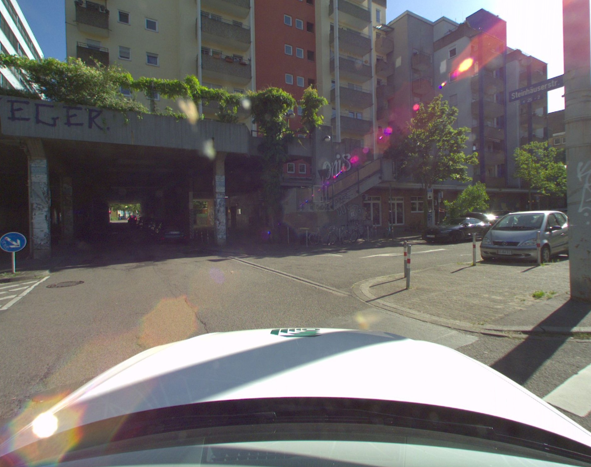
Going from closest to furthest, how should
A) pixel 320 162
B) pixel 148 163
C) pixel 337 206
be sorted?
pixel 337 206, pixel 320 162, pixel 148 163

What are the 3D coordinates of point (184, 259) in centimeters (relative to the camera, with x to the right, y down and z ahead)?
(-454, 104, 1243)

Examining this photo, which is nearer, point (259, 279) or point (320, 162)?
point (259, 279)

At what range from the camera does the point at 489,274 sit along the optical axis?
7.40m

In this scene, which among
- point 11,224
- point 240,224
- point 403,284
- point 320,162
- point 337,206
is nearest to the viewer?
point 403,284

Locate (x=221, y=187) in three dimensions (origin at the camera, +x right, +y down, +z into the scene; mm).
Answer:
(-4016, -2518, 16254)

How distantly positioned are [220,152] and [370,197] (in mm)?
15226

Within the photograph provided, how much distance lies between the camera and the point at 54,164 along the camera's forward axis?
14182 millimetres

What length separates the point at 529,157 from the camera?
30461mm

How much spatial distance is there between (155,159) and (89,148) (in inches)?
148

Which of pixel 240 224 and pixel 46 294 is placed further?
pixel 240 224

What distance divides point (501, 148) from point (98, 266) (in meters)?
39.1

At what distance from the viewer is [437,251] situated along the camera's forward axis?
41.4ft

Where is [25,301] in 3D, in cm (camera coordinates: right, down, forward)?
(-569, 141, 640)

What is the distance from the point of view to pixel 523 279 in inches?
259

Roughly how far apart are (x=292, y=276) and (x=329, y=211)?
10.2 metres

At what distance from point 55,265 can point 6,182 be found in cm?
2154

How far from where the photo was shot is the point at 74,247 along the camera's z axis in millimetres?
17923

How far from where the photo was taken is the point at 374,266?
31.5ft

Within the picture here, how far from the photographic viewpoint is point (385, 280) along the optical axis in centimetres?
727

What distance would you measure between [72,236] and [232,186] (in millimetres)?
11169

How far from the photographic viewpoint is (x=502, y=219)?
405 inches

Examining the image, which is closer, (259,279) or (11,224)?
(259,279)
